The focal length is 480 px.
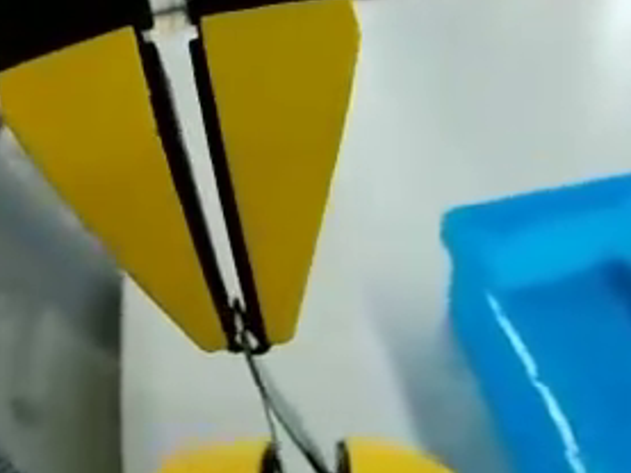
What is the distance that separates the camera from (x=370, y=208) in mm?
286

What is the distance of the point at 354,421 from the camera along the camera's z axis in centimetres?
18.2

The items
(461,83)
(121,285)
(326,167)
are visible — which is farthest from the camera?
(461,83)

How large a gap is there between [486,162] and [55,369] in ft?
0.95

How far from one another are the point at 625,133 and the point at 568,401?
0.26 metres

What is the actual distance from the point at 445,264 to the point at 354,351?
0.232ft

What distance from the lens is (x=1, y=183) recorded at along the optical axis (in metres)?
0.21

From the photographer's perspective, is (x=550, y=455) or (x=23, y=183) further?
(x=23, y=183)

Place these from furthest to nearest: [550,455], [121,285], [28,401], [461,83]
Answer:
[461,83], [121,285], [28,401], [550,455]

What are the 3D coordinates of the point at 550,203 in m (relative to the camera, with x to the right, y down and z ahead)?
(0.103, -0.013, 0.194)

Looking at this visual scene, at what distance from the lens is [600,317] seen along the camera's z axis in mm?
200

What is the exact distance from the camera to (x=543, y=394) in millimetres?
130

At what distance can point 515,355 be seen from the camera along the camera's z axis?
14.5 cm

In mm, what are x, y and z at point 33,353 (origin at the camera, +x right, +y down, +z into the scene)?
(-138, 60, 204)

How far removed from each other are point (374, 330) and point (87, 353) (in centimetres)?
14.7

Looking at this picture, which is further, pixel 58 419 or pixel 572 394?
pixel 58 419

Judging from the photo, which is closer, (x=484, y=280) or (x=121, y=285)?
(x=484, y=280)

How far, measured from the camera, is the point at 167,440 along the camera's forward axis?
0.18 metres

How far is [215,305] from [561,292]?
0.20 meters

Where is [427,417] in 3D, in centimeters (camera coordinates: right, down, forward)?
(4.5, 7.3, 18.1)

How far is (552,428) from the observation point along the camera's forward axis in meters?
0.12

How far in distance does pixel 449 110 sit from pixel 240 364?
26.9 cm

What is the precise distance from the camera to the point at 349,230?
27.2 centimetres
